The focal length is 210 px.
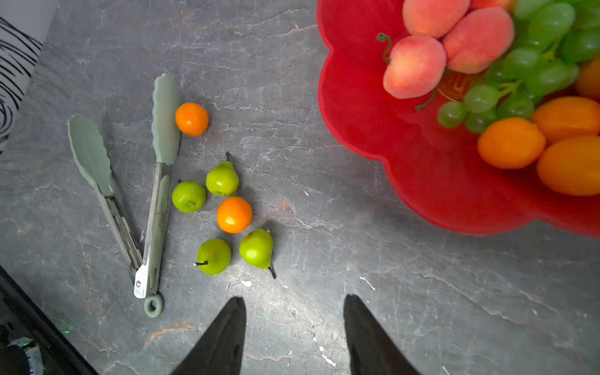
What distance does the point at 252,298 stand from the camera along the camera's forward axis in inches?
8.32

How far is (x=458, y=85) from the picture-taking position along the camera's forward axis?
0.573 feet

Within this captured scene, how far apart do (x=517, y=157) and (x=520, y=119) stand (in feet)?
0.081

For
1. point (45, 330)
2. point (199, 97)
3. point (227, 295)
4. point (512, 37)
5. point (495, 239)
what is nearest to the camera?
point (512, 37)

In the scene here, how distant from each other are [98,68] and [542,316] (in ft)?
1.779

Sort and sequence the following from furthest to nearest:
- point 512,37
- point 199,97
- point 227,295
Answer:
1. point 199,97
2. point 227,295
3. point 512,37

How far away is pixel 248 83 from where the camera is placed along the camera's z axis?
0.234m

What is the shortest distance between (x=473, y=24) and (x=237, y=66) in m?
0.212

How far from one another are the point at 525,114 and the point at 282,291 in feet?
0.755

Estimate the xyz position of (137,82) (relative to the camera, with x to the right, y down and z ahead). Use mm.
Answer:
(-207, -129, 278)

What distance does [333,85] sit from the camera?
161mm

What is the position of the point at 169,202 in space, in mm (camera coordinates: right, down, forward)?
(-148, 17, 248)

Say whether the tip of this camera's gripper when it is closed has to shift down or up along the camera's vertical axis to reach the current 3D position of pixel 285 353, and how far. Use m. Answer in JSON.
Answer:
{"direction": "down", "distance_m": 0.096}

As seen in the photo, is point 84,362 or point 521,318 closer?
point 521,318

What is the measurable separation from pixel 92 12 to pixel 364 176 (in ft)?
1.486

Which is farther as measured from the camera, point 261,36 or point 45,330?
point 45,330

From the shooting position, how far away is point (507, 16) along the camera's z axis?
0.458 ft

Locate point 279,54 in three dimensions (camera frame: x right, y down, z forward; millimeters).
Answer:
(-16, -133, 226)

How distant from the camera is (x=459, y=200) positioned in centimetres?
13.9

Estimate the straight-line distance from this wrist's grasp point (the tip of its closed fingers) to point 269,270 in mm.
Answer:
116

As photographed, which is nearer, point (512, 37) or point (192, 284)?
point (512, 37)

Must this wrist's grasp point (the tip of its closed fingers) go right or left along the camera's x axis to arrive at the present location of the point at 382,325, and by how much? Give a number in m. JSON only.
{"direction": "right", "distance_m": 0.074}

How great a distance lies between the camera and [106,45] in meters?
0.300

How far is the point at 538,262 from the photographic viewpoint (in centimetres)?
15.5

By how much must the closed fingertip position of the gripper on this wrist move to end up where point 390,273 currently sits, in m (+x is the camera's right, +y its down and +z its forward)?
(0.082, 0.019, 0.085)

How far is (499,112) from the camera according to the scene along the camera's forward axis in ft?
0.504
